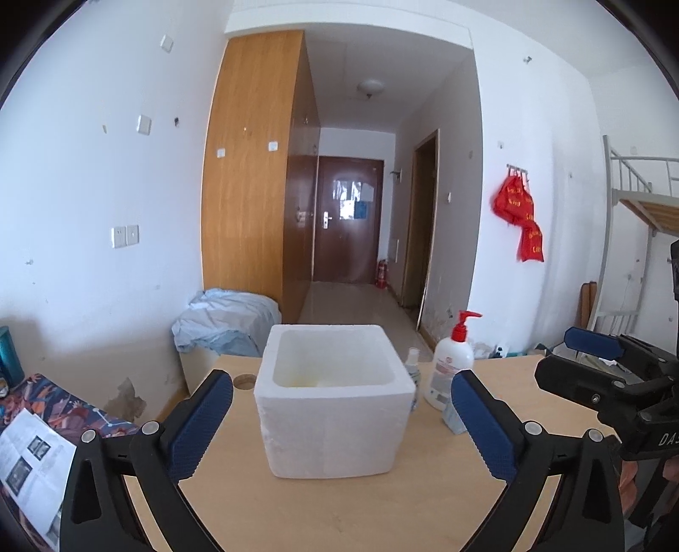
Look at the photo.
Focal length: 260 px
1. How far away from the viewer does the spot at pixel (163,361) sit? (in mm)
1157
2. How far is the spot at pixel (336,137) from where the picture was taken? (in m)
3.601
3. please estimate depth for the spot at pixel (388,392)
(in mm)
260
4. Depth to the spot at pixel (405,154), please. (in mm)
3109
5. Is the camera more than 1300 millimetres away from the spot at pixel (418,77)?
yes
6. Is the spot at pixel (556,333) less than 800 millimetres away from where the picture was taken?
no
